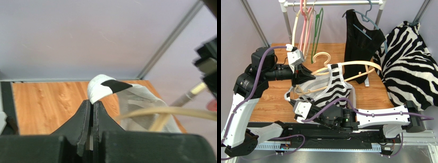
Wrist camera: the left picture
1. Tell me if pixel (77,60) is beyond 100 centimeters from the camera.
no
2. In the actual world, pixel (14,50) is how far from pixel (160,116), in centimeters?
Somewhere around 54.5 centimeters.
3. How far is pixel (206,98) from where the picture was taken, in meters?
Maybe 0.758 meters.
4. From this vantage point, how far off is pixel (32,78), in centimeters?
Estimated at 66.1 centimeters.
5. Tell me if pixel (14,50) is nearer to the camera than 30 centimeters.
no
